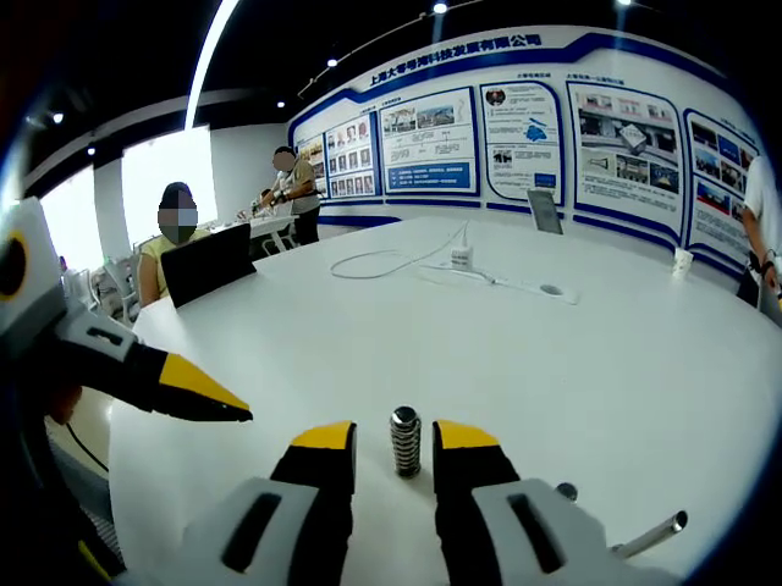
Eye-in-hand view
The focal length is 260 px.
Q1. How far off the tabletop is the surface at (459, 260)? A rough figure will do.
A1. 2 cm

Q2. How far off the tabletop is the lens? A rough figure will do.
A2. 16 cm

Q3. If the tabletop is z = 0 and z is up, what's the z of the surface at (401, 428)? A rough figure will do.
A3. 5 cm

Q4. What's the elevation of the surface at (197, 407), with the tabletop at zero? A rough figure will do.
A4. 8 cm

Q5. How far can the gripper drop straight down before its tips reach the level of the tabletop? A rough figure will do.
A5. 5 cm

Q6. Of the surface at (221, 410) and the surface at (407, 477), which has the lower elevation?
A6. the surface at (407, 477)

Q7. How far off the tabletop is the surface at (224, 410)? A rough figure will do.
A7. 8 cm

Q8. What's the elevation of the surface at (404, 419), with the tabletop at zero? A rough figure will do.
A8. 6 cm

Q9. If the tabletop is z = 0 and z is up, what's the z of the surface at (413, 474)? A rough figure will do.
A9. 0 cm

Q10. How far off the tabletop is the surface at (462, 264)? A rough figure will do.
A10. 2 cm

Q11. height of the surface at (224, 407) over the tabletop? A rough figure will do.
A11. 8 cm

